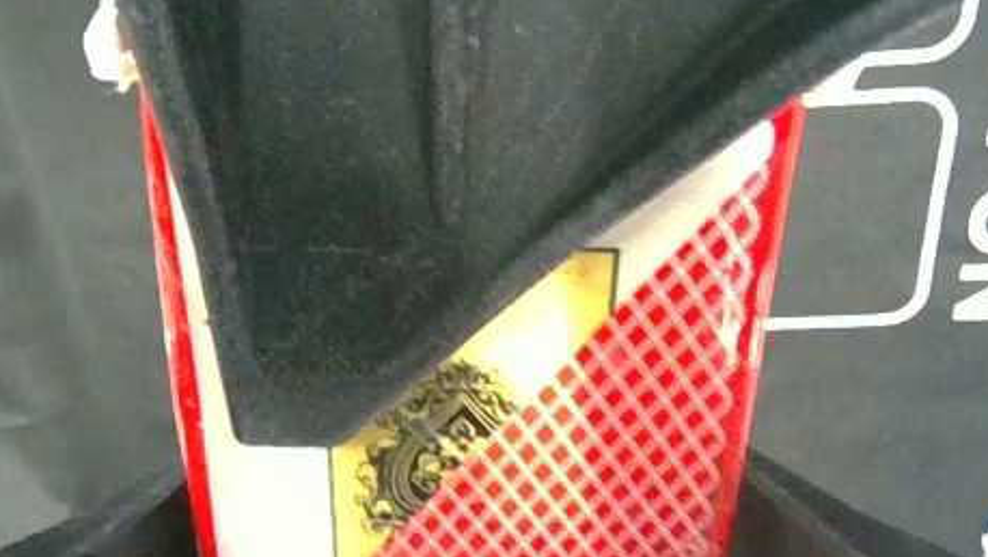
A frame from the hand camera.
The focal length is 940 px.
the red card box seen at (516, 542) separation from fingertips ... 36 mm
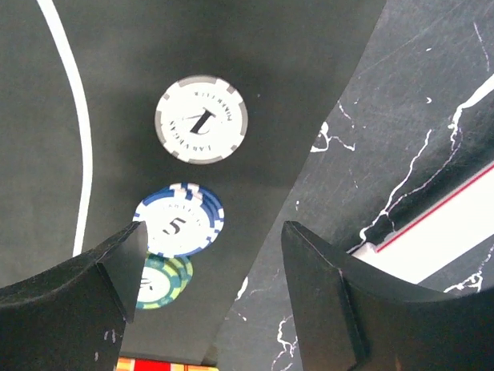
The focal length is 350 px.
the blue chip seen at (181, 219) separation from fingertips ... 25 mm
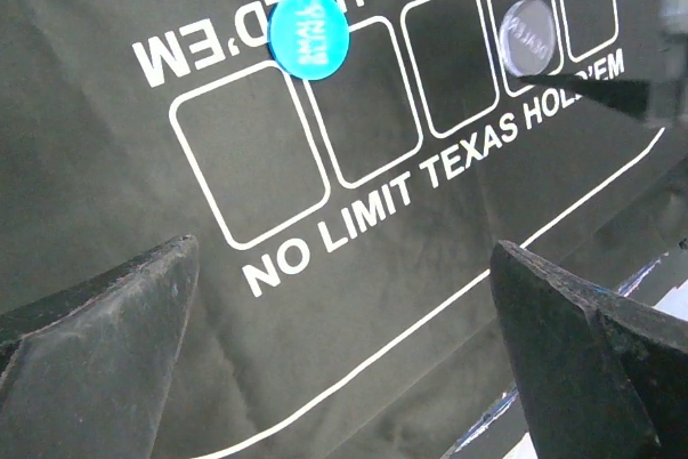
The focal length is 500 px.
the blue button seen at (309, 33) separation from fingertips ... 170 mm
